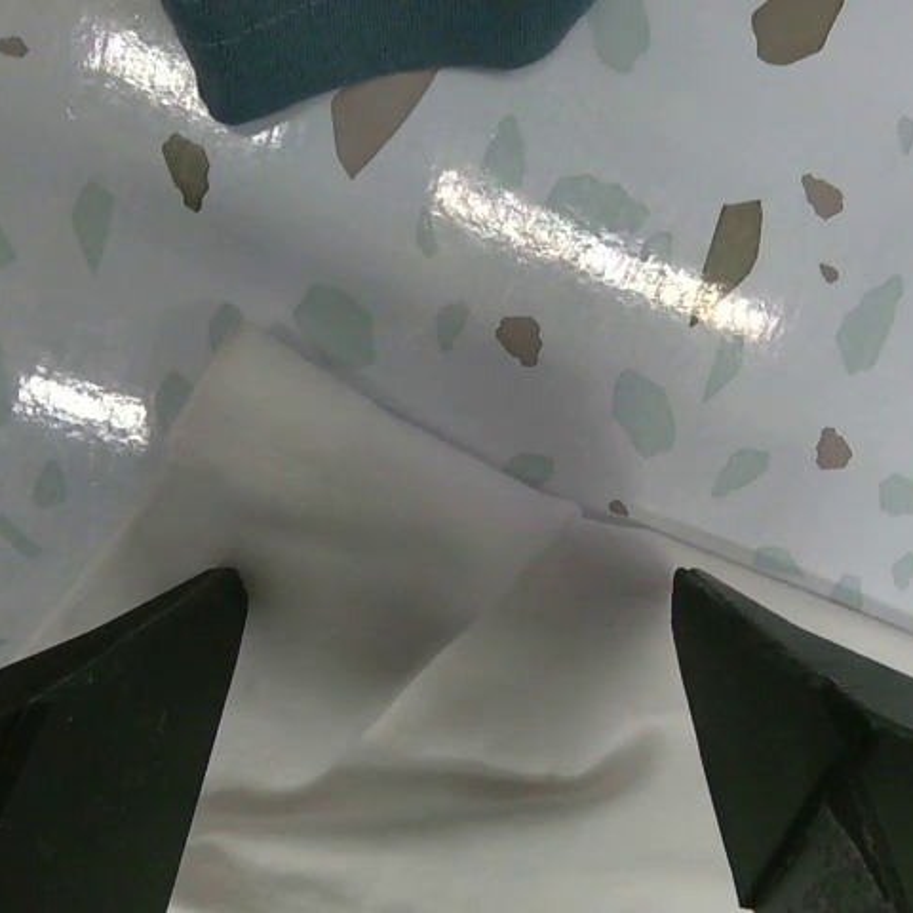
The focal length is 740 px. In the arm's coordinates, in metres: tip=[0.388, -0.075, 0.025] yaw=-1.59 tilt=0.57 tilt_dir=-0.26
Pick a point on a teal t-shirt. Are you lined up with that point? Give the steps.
Teal t-shirt: at (265, 56)
Going straight down, the gripper lands at: (449, 567)
Offset right in the picture ≈ -0.030 m
Offset up in the picture ≈ 0.093 m
Picture right, in the arm's axes = (cos(yaw), sin(yaw)) = (cos(-1.59), sin(-1.59)) = (-0.019, -1.000)
Picture up, in the arm's axes = (-sin(yaw), cos(yaw)) = (1.000, -0.019)
Move = offset right × picture right + offset up × picture up = -0.030 × (-0.019, -1.000) + 0.093 × (1.000, -0.019) = (0.094, 0.028) m
New position = tip + move = (0.388, -0.075) + (0.094, 0.028) = (0.482, -0.047) m
Distance to move = √(0.094² + 0.028²) = 0.098 m
Lined up (within 0.02 m)? 0.098 ≥ 0.02, so no
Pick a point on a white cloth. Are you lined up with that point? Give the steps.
White cloth: at (455, 727)
Going straight down, the gripper lands at: (449, 567)
Offset right in the picture ≈ 0.001 m
Offset up in the picture ≈ -0.042 m
Picture right, in the arm's axes = (cos(yaw), sin(yaw)) = (cos(-1.59), sin(-1.59)) = (-0.019, -1.000)
Picture up, in the arm's axes = (-sin(yaw), cos(yaw)) = (1.000, -0.019)
Move = offset right × picture right + offset up × picture up = 0.001 × (-0.019, -1.000) + (-0.042) × (1.000, -0.019) = (-0.042, 0.000) m
New position = tip + move = (0.388, -0.075) + (-0.042, 0.000) = (0.346, -0.075) m
Distance to move = √((-0.042)² + 0.000²) = 0.042 m
Lined up (within 0.02 m)? 0.042 ≥ 0.02, so no
